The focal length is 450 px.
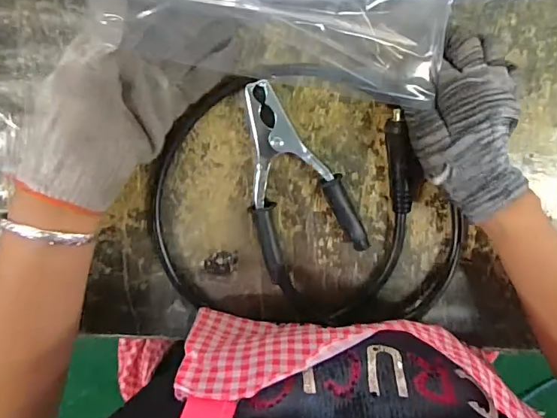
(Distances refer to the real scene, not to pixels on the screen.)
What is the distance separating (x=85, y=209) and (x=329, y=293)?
19.2cm

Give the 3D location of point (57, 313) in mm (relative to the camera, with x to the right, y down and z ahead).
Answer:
(-145, 67, 312)

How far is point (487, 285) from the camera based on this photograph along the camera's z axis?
371 millimetres

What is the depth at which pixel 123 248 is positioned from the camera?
0.362m

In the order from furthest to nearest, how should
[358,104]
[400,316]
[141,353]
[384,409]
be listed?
1. [141,353]
2. [400,316]
3. [358,104]
4. [384,409]

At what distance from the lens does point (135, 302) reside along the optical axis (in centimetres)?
37.2

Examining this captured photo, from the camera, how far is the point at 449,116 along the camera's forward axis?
0.941ft

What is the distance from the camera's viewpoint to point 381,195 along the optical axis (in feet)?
1.162

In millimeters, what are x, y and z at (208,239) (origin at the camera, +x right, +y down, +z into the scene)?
(-54, 23, 359)

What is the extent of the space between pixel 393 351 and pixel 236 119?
0.647 feet

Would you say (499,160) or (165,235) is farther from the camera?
(165,235)

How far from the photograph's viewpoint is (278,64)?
331mm

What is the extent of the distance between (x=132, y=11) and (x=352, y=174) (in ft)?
0.630

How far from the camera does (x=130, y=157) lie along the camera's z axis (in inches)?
11.93

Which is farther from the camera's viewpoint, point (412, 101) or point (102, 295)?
point (102, 295)

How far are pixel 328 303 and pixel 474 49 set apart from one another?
22.1 cm

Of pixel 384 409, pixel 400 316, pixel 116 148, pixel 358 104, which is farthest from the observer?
pixel 400 316

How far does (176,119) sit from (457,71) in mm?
202

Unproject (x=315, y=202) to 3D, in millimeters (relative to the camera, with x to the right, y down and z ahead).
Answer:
(30, -6, 355)

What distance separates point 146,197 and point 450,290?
25.8 cm

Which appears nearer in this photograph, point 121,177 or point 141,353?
point 121,177

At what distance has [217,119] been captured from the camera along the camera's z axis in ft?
1.115

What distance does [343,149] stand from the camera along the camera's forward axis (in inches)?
13.66
